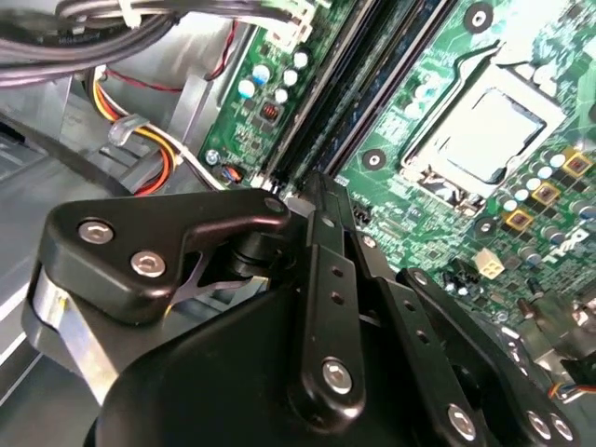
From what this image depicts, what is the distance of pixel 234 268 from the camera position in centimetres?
11.3

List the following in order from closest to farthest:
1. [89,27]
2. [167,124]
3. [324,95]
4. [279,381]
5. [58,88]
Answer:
[279,381]
[89,27]
[58,88]
[324,95]
[167,124]

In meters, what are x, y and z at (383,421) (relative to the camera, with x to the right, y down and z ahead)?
(0.016, 0.037, 0.068)

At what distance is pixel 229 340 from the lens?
70 mm

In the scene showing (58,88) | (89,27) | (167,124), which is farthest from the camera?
(167,124)

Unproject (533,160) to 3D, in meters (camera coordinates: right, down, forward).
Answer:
(0.116, -0.029, 0.179)

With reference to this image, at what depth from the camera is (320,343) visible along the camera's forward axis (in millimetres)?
70

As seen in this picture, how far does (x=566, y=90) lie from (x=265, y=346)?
0.179m

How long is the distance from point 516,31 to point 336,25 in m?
0.076

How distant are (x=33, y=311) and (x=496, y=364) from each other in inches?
4.40

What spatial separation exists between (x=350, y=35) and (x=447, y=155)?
0.074 m

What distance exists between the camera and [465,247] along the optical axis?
0.213m

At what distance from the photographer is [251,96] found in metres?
0.176

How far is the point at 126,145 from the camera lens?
202 mm

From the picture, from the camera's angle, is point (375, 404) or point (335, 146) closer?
point (375, 404)

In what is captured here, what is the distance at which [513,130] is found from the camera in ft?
0.561

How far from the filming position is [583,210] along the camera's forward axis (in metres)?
0.192

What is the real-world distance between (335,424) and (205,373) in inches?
0.91

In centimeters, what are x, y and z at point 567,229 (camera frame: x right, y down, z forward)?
(14.9, 0.5, 20.1)

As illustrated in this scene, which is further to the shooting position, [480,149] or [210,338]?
[480,149]

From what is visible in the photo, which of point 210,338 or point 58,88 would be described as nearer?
point 210,338

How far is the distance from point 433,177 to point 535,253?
7.5 cm

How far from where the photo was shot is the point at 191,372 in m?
0.061
